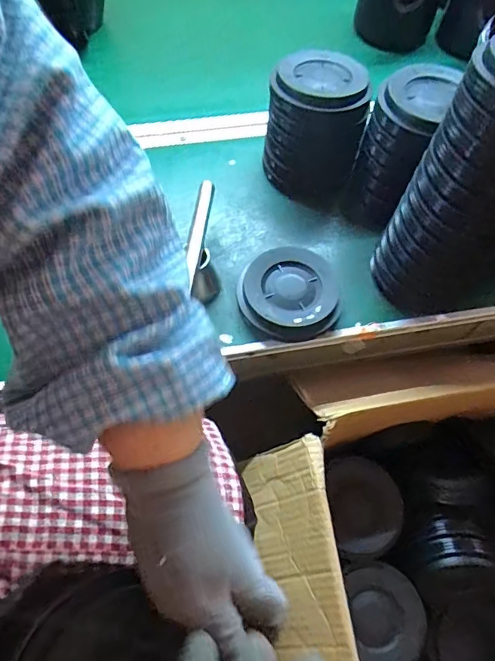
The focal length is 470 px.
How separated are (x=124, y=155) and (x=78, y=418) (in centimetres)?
12.4

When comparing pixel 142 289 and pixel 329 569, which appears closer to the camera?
pixel 142 289

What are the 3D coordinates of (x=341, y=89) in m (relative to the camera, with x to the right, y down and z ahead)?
(0.111, -0.283, 0.555)

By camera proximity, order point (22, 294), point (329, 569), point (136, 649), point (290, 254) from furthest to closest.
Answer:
1. point (290, 254)
2. point (329, 569)
3. point (136, 649)
4. point (22, 294)

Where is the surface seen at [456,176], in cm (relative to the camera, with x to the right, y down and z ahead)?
(19.5, -14.4, 44.0)

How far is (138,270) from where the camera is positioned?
0.22 metres

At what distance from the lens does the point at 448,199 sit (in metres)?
0.45

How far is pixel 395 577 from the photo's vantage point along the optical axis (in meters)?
0.57

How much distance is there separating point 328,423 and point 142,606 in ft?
0.97

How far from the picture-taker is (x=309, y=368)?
68.3 centimetres

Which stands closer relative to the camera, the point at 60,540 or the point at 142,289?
the point at 142,289

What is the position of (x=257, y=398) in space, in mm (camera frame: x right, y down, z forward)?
(15, 103, 712)

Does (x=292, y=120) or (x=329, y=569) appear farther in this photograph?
(x=292, y=120)

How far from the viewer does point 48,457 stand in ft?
1.20

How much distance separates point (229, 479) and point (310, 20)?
116.4 cm

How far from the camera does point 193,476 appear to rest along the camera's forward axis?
0.24 meters

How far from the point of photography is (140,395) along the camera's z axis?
208 mm

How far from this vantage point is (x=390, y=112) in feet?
1.77

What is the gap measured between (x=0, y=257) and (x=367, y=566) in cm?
56.3

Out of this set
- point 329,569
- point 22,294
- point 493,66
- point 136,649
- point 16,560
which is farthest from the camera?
point 329,569

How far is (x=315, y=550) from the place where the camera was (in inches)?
18.65

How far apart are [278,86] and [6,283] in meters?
0.48

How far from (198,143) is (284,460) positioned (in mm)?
447
